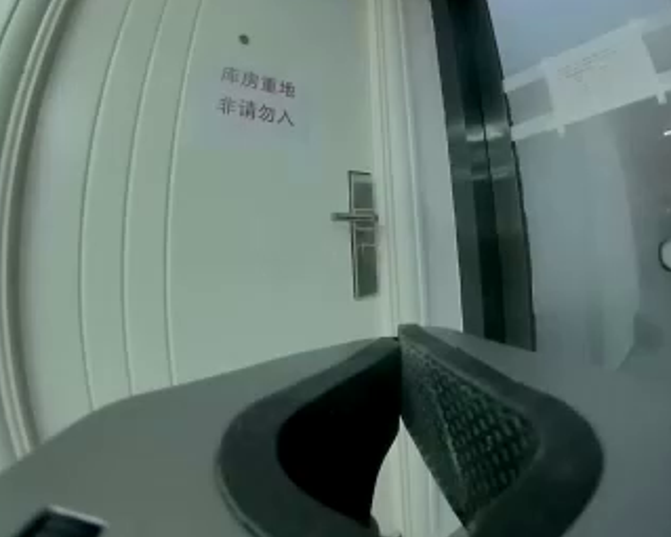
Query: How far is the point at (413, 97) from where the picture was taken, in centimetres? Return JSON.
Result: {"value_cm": 89.5}
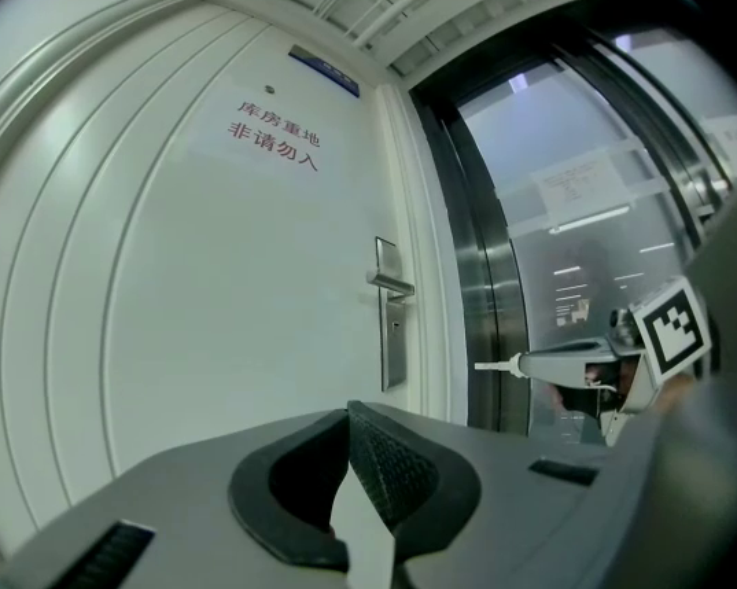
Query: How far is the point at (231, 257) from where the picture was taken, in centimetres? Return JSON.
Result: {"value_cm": 24.1}
